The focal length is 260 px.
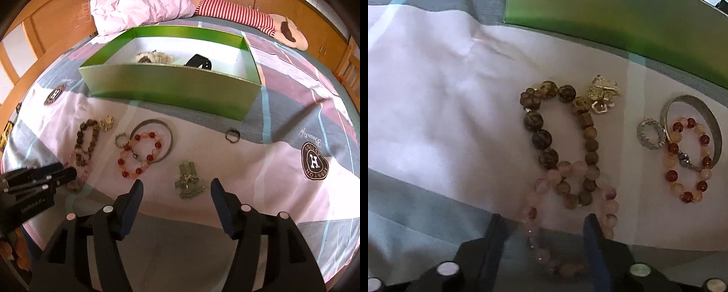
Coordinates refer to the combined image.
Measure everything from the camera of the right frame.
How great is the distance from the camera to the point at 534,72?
0.166 m

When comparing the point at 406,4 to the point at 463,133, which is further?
the point at 406,4

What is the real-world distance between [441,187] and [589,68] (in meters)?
0.123

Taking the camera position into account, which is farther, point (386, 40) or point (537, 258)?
point (386, 40)

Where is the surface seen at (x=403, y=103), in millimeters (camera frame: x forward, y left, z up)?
(139, 86, 26)

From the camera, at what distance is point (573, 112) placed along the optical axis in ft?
0.527

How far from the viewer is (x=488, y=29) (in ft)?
0.572

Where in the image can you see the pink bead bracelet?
[567,191]

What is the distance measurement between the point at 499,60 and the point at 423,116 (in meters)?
0.061

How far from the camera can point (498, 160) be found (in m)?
0.138

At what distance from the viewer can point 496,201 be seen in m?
0.129

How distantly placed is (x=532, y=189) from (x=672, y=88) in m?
0.139

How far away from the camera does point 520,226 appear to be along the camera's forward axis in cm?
12.6

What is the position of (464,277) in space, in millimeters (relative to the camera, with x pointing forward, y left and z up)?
(73, 27, -42)

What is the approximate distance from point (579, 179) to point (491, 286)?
0.080 meters

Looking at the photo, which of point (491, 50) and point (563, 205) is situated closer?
point (563, 205)

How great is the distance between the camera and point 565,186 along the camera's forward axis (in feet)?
0.459

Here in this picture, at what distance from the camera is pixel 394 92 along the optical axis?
14.0 cm
